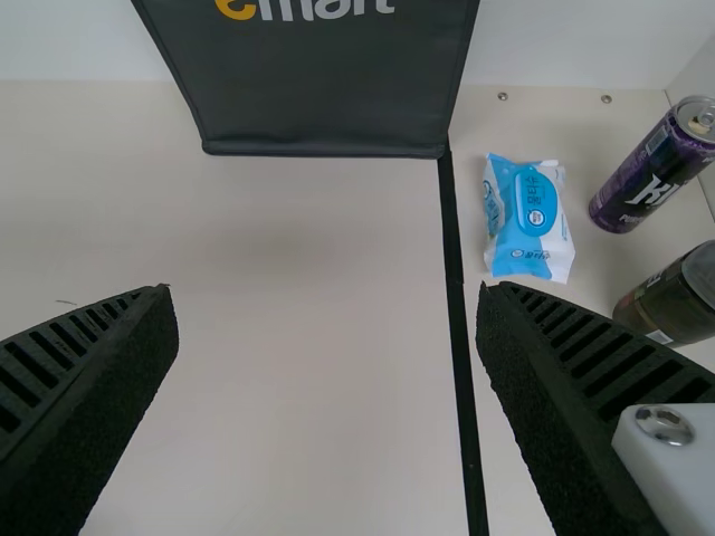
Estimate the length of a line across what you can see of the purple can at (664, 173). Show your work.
Real size ≈ 5.7 cm
Opposite edges: (640, 144), (678, 189)
Size in pixels = sqrt((678 - 640)^2 + (189 - 144)^2) = 59 px
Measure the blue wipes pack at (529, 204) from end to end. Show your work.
Real size ≈ 12.0 cm
Opposite edges: (529, 163), (529, 274)
Size in pixels = 274 - 163 = 111 px
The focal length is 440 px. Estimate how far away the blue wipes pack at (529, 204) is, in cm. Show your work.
Depth = focal length * real size / size in pixels = 440 * 12.0 / 111 = 47.6 cm
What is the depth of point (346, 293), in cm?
46.6
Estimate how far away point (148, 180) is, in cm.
52.2
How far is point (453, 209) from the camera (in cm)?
51.2
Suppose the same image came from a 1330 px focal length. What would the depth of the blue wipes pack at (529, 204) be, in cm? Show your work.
Depth = focal length * real size / size in pixels = 1330 * 12.0 / 111 = 143.8 cm
